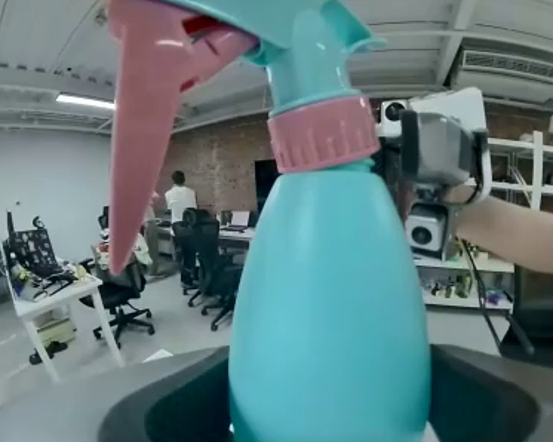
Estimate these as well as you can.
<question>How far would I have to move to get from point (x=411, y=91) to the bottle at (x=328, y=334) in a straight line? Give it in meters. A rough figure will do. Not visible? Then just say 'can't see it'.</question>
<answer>Roughly 3.3 m</answer>
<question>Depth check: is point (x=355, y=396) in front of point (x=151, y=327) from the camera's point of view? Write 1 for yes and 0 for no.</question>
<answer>1</answer>
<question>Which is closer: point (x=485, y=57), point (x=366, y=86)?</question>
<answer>Point (x=485, y=57)</answer>
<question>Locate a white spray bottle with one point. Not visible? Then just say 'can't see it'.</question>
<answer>can't see it</answer>
